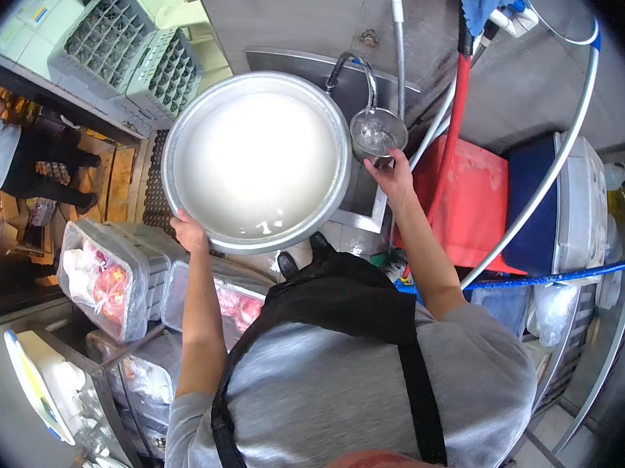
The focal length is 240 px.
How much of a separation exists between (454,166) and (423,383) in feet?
2.695

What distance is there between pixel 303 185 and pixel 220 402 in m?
0.441

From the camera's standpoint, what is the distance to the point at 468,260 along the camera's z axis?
74.0 centimetres

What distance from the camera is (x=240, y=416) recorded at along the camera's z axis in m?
0.162

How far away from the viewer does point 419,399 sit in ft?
0.443

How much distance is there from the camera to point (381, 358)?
0.597ft

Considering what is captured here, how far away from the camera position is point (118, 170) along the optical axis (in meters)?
1.221

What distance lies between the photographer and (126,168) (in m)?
1.227

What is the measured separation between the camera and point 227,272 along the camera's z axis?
1053mm

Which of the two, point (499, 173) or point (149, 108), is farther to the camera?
point (149, 108)

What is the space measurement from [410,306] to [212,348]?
27.5 centimetres

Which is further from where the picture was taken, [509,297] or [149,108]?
[149,108]

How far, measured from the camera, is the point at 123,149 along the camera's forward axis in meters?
1.220

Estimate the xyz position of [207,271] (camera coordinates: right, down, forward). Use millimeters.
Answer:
(-198, 71, 420)

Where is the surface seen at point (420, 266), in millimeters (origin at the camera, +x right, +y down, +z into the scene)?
(188, 56, 384)

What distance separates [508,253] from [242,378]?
0.978 metres

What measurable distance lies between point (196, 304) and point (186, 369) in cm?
11.8

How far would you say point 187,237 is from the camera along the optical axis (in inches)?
17.37

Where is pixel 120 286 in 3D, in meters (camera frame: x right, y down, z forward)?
(-0.699, 0.190, 0.654)

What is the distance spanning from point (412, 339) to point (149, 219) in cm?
148.5
